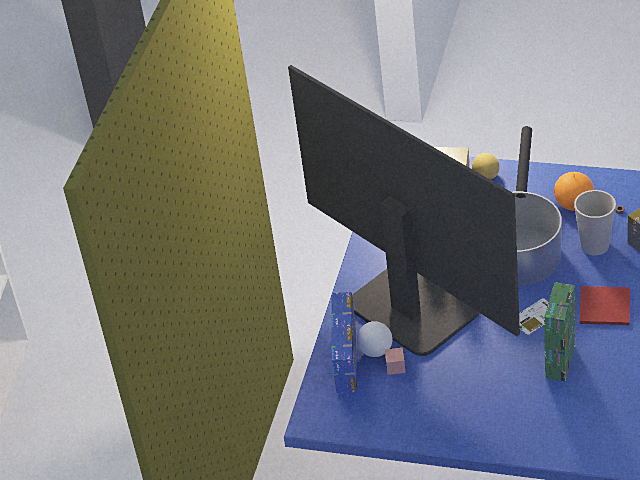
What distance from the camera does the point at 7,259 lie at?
15.234 ft

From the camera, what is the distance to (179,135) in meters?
3.290

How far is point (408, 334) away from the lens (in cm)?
328.8

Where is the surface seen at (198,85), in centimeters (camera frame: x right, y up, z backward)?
(-23.5, 29.9, -337.0)

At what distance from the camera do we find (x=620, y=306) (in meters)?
3.286

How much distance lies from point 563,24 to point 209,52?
6.486 ft

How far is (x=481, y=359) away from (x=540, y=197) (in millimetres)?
372

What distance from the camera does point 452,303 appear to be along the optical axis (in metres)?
3.335

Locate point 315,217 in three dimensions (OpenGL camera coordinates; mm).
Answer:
(-12, 60, -4638)

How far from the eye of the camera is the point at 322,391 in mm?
3219

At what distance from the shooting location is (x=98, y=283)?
9.722 ft

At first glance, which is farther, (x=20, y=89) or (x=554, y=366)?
(x=20, y=89)

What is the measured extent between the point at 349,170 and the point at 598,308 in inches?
21.27

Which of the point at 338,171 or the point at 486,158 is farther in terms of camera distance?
the point at 486,158

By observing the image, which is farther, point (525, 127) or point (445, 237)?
point (525, 127)

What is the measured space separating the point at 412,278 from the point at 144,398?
547 millimetres

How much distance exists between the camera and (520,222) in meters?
3.469
